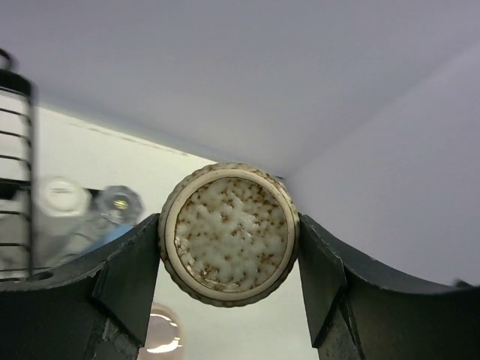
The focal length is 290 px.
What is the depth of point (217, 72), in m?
0.625
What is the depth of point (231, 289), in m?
0.125
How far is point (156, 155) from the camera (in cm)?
68.8
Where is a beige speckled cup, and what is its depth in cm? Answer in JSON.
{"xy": [229, 229], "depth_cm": 13.0}
